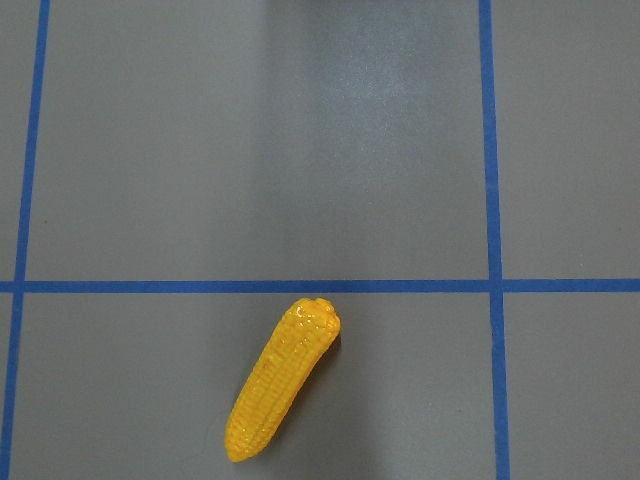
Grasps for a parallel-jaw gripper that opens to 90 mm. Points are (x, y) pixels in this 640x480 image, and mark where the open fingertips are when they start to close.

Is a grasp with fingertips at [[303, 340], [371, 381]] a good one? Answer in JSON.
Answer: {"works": false, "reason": "finger_hits_object"}

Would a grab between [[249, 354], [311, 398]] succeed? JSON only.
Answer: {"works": true}

